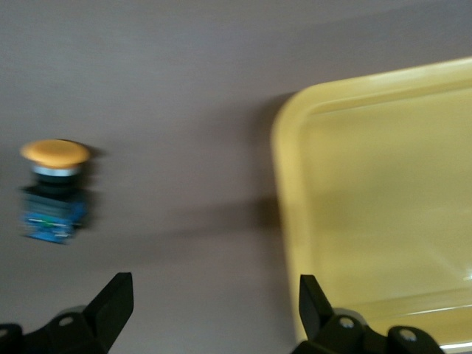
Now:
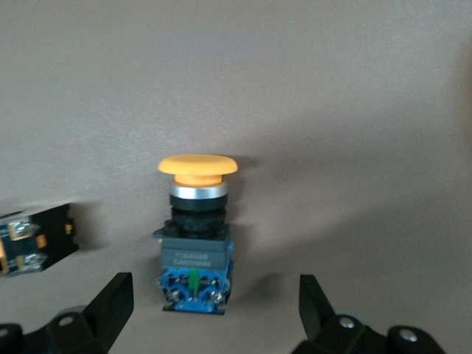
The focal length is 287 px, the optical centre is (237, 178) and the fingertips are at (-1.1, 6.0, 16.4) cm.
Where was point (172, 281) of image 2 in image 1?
[30, 220]
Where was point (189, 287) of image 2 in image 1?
[43, 225]
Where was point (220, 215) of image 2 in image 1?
[69, 186]
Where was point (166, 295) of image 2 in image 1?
[24, 227]
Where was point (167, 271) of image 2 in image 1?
[26, 214]
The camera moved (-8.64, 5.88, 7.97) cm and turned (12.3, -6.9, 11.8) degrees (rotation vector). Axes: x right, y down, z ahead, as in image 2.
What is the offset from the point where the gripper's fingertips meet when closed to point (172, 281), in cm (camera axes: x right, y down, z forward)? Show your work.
Match in image 1: (30, 220)
Lens distortion: small
Without the rotation = (30, 220) rotated by (-12.3, 6.9, -11.8) degrees = (85, 319)
Parallax in x = 85 - 172 = -87 px
Pixels from centre = 85 - 237 = -152 px
Depth = (focal length * move right - pixels from centre * move ahead) / parallax = (287 * (-8.64) - (-152) * 7.97) / (-87) = (-2479.68 - (-1211.44)) / (-87) = -1268.24 / (-87) = 14.6 cm
Right of the camera = (x - centre x) * depth / focal length = (172 - 237) * 14.6 / 287 = -3.3 cm
Down from the camera = (y - centre y) * depth / focal length = (281 - 178) * 14.6 / 287 = 5.2 cm
From the fingertips = (right, down, depth) - fingertips = (-3.3, 5.2, 14.6) - (-1.1, 6.0, 16.4) = (-2.2, -0.8, -1.8) cm
Between the fingers? maybe
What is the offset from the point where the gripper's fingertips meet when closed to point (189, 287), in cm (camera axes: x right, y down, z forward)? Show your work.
Match in image 1: (43, 225)
Lens distortion: small
Without the rotation = (43, 225) rotated by (-12.3, 6.9, -11.8) degrees = (97, 322)
Parallax in x = 97 - 189 = -92 px
Pixels from centre = 97 - 237 = -140 px
Depth = (focal length * move right - pixels from centre * move ahead) / parallax = (287 * (-8.64) - (-140) * 7.97) / (-92) = (-2479.68 - (-1115.8)) / (-92) = -1363.88 / (-92) = 14.8 cm
Right of the camera = (x - centre x) * depth / focal length = (189 - 237) * 14.8 / 287 = -2.5 cm
Down from the camera = (y - centre y) * depth / focal length = (287 - 178) * 14.8 / 287 = 5.6 cm
From the fingertips = (right, down, depth) - fingertips = (-2.5, 5.6, 14.8) - (-1.1, 6.0, 16.4) = (-1.4, -0.4, -1.6) cm
Between the fingers? yes
